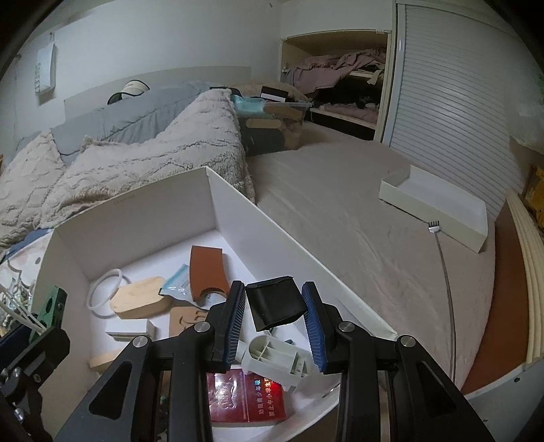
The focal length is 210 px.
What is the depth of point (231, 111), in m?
0.485
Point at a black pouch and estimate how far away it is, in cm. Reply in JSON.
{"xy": [275, 303], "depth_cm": 10.1}
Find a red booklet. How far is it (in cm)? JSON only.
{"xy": [248, 397], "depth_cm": 14.2}
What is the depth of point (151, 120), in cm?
64.1
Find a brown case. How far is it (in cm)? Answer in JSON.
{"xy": [207, 272], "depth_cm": 24.4}
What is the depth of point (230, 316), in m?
0.086
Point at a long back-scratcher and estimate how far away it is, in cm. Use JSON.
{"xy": [445, 278], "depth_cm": 27.7}
